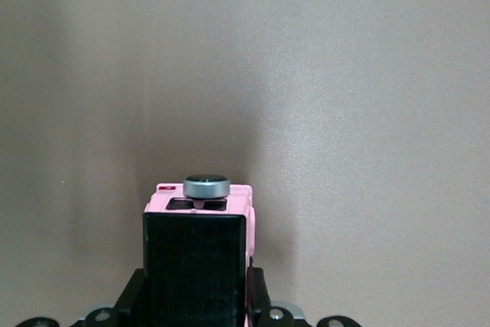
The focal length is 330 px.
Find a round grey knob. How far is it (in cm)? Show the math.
Pixel: (200, 186)
Edges: (183, 186), (230, 186)
Span in pixels = 230 - 183 = 47 px
Real span: about 2.0 cm
Distance from the camera = focal length * real span / span in pixels = 330 * 2.0 / 47 = 14.0 cm
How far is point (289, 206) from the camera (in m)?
0.180
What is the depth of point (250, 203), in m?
0.171
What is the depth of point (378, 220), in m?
0.178
